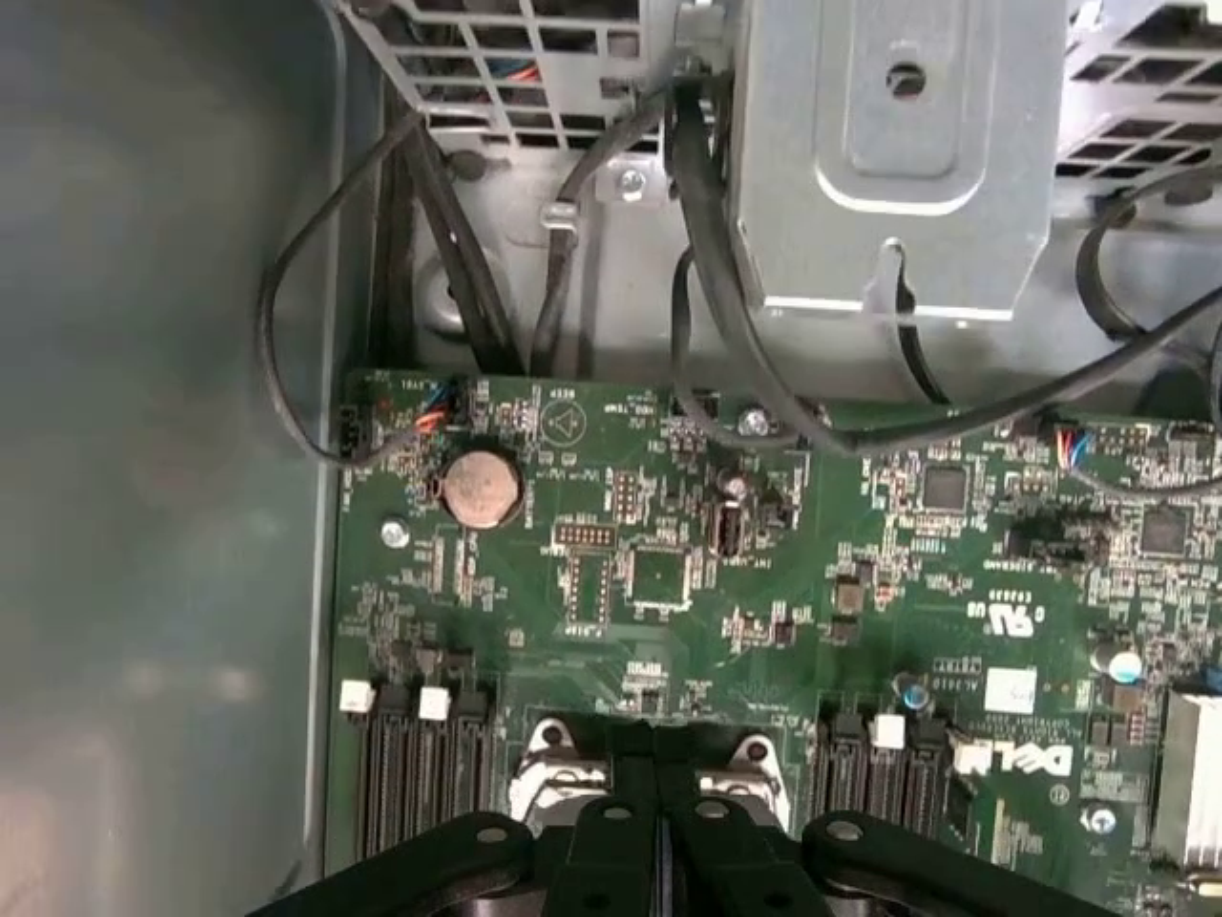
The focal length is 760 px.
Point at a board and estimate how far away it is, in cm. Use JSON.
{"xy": [957, 572], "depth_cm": 20.5}
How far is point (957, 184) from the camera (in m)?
0.12
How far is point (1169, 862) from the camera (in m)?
0.21
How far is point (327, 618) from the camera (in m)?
0.21
